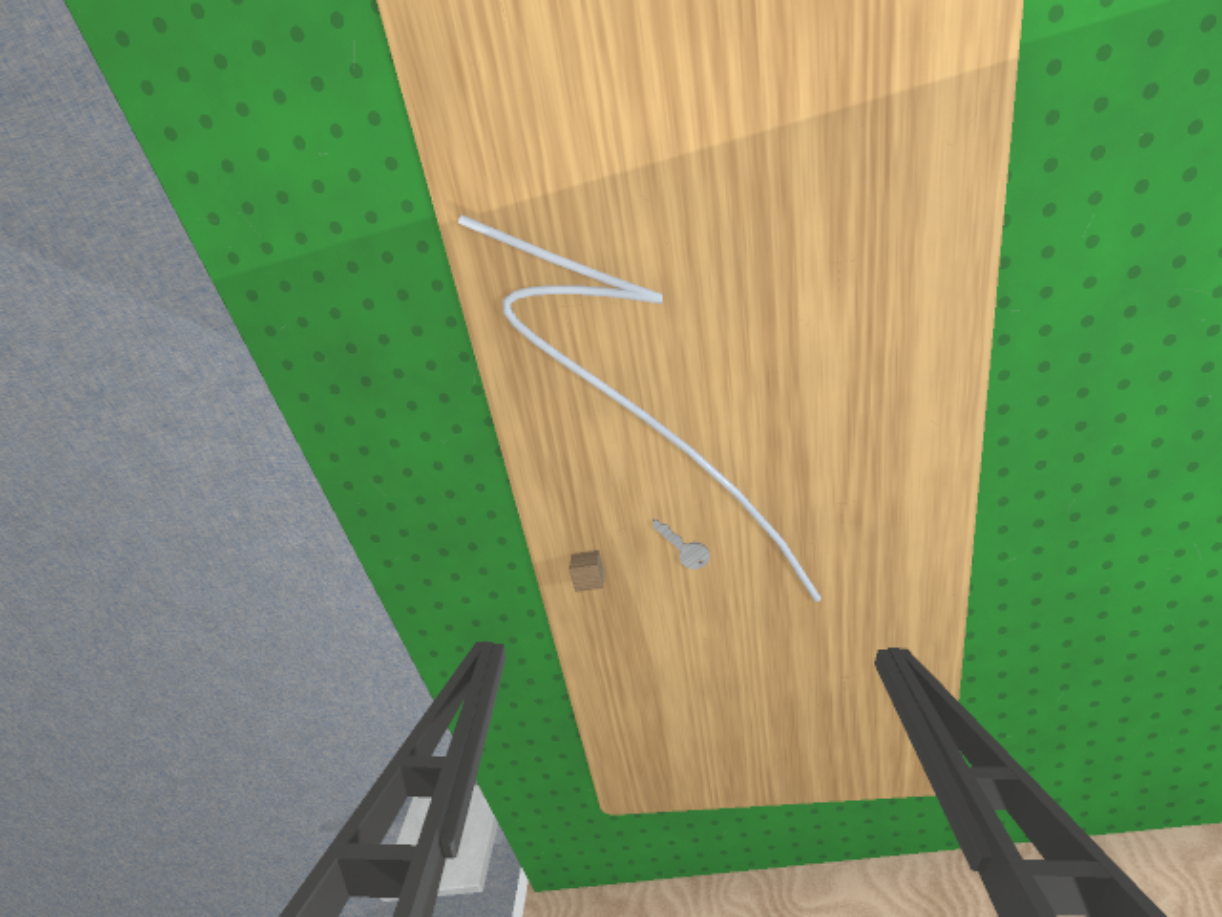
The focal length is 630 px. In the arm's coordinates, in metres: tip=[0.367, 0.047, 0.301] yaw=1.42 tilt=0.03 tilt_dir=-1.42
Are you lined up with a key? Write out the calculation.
Key: pixel (686, 551)
Spot straight below the gripper: (661, 309)
Offset right in the picture ≈ 0.022 m
Offset up in the picture ≈ -0.181 m
Picture right, in the arm's axes = (cos(yaw), sin(yaw)) = (cos(1.42), sin(1.42)) = (0.150, 0.989)
Picture up, in the arm's axes = (-sin(yaw), cos(yaw)) = (-0.989, 0.150)
Move = offset right · picture right + offset up · picture up = 0.022 · (0.150, 0.989) + (-0.181) · (-0.989, 0.150) = (0.182, -0.005) m
New position = tip + move = (0.367, 0.047) + (0.182, -0.005) = (0.549, 0.042) m
Length of the move = √(0.182² + (-0.005)²) = 0.182 m
Lined up (within 0.02 m)? 0.182 ≥ 0.02, so no
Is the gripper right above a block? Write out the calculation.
Block: pixel (587, 570)
Spot straight below the gripper: (661, 309)
Offset right in the picture ≈ -0.051 m
Offset up in the picture ≈ -0.187 m
Picture right, in the arm's axes = (cos(yaw), sin(yaw)) = (cos(1.42), sin(1.42)) = (0.150, 0.989)
Picture up, in the arm's axes = (-sin(yaw), cos(yaw)) = (-0.989, 0.150)
Move = offset right · picture right + offset up · picture up = -0.051 · (0.150, 0.989) + (-0.187) · (-0.989, 0.150) = (0.177, -0.078) m
New position = tip + move = (0.367, 0.047) + (0.177, -0.078) = (0.544, -0.031) m
Length of the move = √(0.177² + (-0.078)²) = 0.193 m
Lined up (within 0.02 m)? 0.193 ≥ 0.02, so no
